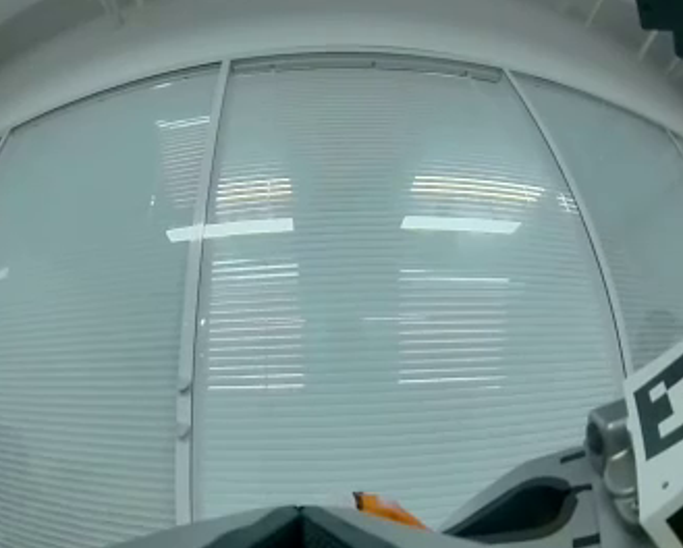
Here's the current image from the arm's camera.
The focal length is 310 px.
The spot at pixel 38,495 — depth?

About 40.7 cm from the camera.

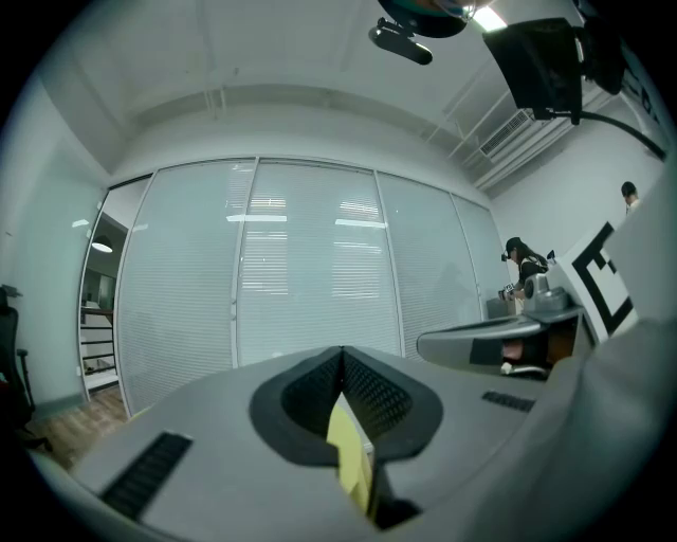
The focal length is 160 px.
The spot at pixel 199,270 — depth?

About 81.6 cm from the camera.

